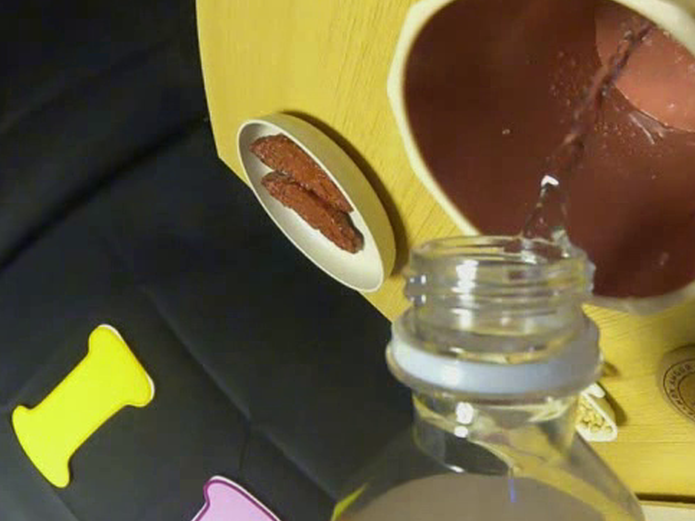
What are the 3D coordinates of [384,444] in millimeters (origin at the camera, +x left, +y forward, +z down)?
(-41, 602, 286)

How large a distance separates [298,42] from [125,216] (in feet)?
2.023

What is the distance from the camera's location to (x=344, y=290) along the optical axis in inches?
28.01

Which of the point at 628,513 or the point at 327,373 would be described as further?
the point at 327,373

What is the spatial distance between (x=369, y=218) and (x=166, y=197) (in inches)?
23.15

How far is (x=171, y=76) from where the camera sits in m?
0.835

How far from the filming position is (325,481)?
1.910ft

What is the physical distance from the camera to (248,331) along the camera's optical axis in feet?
2.260

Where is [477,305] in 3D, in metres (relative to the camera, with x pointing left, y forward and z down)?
(-0.020, 0.071, 0.008)

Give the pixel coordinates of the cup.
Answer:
(587, 141)

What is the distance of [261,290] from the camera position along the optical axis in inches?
28.31

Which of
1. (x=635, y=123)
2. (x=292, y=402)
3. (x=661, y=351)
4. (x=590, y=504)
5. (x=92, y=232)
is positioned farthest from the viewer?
(x=92, y=232)

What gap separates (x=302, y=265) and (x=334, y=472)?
0.353 metres

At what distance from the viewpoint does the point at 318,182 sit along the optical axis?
393mm

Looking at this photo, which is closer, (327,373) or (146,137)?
(327,373)

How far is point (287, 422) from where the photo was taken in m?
0.623

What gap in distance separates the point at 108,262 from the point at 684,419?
85.5 centimetres

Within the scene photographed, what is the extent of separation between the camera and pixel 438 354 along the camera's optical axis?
0.239 feet
